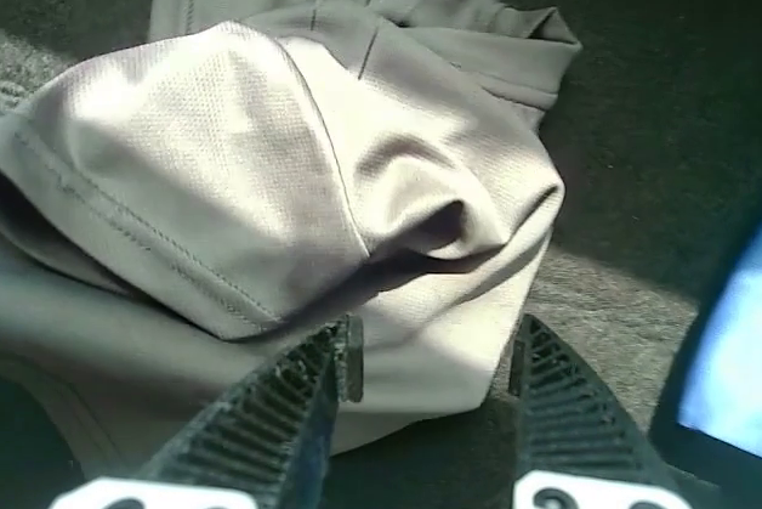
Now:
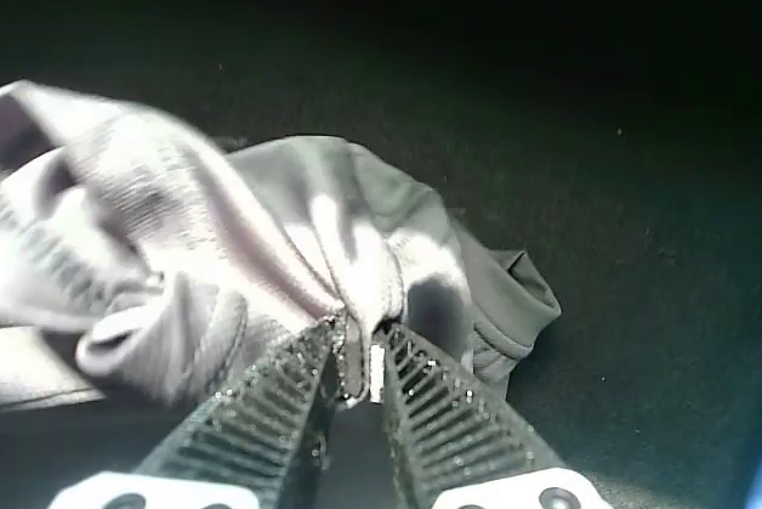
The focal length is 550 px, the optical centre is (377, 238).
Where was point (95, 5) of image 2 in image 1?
out of view
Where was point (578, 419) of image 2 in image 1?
[577, 204]
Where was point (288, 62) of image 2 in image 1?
out of view
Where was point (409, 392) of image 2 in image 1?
on the gripper
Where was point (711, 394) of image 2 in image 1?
[713, 188]
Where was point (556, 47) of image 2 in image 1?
out of view
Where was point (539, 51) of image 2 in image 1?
out of view
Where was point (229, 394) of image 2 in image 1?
on the gripper
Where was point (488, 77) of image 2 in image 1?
out of view
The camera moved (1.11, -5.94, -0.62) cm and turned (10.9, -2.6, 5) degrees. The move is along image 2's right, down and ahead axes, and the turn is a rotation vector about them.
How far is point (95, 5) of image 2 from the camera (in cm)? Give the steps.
In image 1: out of view, so can't triangulate
Estimated depth ≈ 31.1 cm
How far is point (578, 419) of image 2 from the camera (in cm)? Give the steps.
In image 1: (577, 204)
Lens distortion: small
With the camera's turn undone = (577, 204) rotated by (-10.9, 2.6, -5) degrees = (607, 290)
Shift in y = 290 - 419 = -129 px
Pixels from centre = 290 - 238 = 52 px
Depth = (focal length · move down - pixels from centre · move ahead) / shift = (550 · (-5.94) - 52 · (-0.62)) / (-129) = (-3267 - (-32.24)) / (-129) = -3234.76 / (-129) = 25.1 cm
